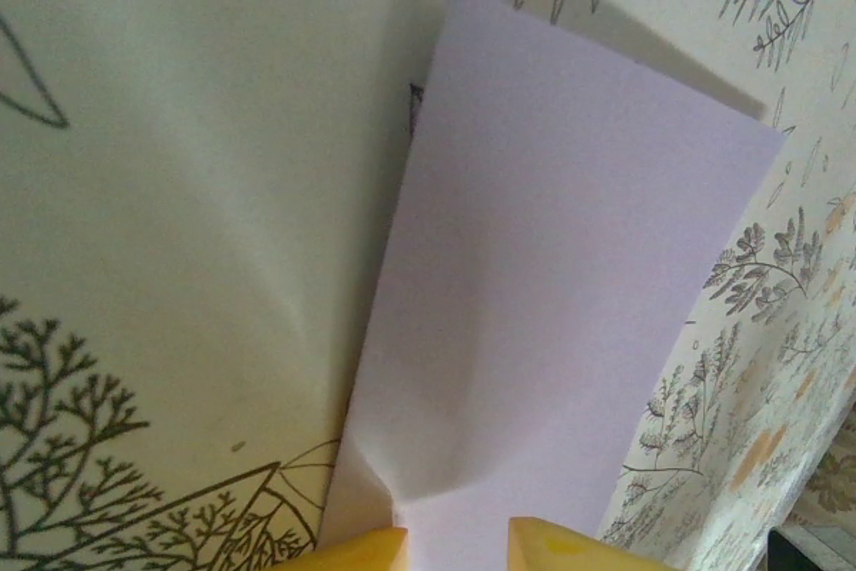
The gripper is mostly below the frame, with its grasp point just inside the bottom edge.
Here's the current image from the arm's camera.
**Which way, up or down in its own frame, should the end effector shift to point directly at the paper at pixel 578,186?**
You'd move up.

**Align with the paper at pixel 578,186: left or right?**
From what I can see, right.

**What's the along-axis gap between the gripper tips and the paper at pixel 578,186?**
Around 16 millimetres forward.

